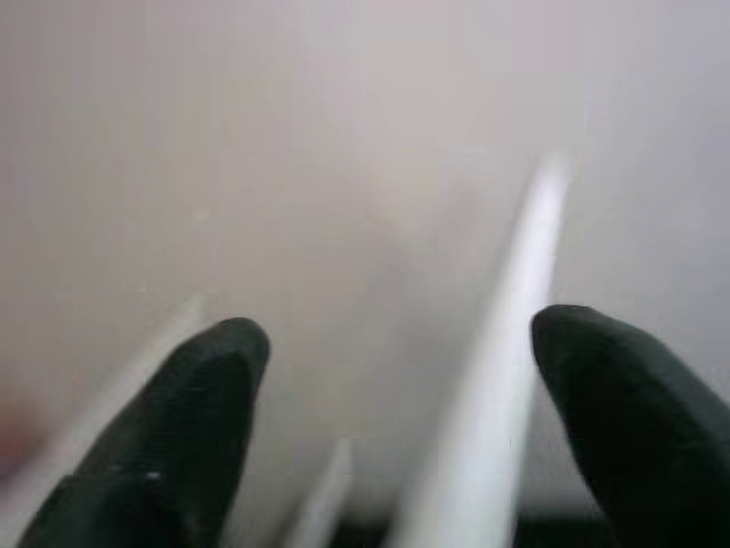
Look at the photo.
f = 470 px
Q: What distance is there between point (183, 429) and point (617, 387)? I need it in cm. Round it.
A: Somewhere around 6 cm.
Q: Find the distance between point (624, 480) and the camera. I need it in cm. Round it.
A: I'd say 7 cm.
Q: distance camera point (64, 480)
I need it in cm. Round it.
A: Roughly 6 cm from the viewpoint.
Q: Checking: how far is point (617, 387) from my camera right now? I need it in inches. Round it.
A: Estimated at 3 in.
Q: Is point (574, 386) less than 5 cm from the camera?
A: No
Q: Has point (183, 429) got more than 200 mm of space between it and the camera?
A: No
